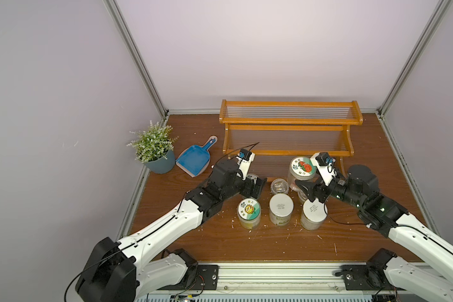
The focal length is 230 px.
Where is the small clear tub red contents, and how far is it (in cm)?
(279, 185), 89.3 cm
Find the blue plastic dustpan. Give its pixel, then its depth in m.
(194, 159), 1.048 m
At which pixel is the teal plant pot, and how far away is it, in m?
(163, 165), 0.915 m
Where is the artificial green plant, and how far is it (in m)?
(153, 143), 0.890 m
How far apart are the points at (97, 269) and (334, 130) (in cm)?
84.7
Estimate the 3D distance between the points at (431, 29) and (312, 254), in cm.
95.5
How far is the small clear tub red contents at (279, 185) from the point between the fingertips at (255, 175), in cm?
12.6
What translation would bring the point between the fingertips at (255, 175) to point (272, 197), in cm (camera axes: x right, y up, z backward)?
6.4, -8.1, -0.1
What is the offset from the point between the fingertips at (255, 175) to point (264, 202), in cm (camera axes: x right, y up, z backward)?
3.2, -9.9, -0.1
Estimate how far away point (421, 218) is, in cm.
87.6
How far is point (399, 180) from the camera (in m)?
0.994
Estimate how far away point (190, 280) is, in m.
0.670
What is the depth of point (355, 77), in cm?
110.6
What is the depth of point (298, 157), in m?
0.757
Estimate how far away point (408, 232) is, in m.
0.501
